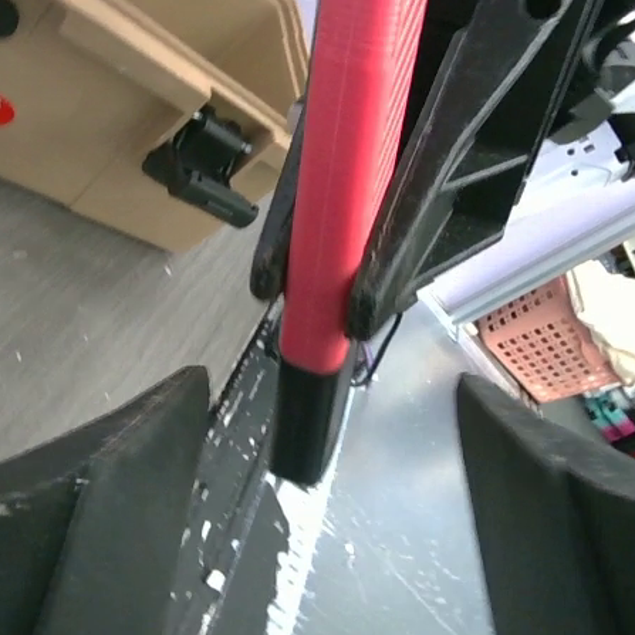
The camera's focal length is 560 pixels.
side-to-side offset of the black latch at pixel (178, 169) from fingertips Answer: left: 9.1 centimeters
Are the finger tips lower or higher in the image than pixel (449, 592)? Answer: higher
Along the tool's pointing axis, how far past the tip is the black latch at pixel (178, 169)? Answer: approximately 18.8 centimeters
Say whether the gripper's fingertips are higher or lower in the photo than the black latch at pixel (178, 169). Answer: lower
